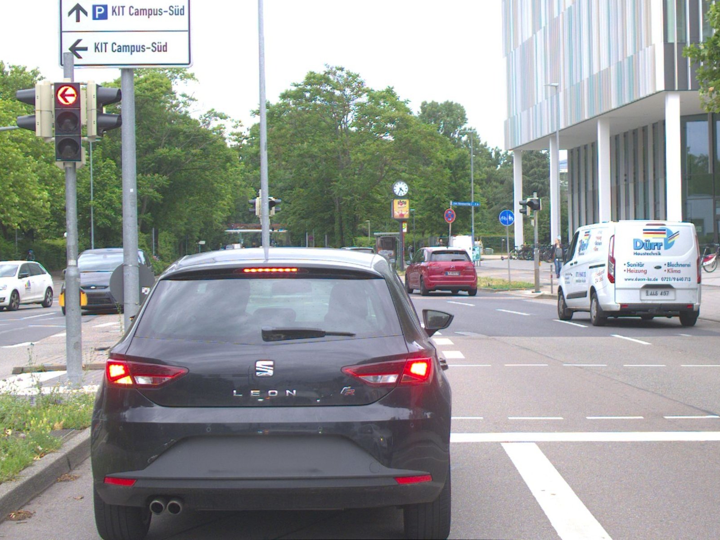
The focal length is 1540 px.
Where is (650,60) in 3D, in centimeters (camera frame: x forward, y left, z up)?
(7355, -1390, 992)

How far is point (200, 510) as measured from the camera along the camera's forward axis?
22.6ft

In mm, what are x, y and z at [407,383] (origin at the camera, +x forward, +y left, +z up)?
(7116, -219, -521)

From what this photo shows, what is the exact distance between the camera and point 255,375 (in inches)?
268

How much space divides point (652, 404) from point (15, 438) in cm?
643

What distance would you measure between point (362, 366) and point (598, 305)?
2335 cm

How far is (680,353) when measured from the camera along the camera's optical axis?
20.9m

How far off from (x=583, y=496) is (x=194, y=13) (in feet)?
41.0

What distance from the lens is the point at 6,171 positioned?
7724cm

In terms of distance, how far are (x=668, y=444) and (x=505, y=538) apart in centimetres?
381

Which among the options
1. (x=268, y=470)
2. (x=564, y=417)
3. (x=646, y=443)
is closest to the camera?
(x=268, y=470)

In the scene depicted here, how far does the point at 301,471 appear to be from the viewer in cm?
682

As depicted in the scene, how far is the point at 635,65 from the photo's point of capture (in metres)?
77.0

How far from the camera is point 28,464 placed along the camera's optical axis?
364 inches

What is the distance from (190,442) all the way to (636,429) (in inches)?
236

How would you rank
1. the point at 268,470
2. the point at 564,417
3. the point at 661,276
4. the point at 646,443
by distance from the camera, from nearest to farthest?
the point at 268,470 → the point at 646,443 → the point at 564,417 → the point at 661,276

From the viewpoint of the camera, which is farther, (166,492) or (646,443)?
(646,443)

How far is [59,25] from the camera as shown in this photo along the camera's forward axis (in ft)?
65.7

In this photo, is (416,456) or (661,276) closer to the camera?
(416,456)

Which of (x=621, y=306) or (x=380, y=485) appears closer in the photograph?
(x=380, y=485)

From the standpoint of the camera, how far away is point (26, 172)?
251 feet

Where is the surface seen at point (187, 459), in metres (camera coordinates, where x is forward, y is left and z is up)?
(6.86, 0.76, -0.83)

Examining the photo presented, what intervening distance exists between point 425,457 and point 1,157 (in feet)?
234
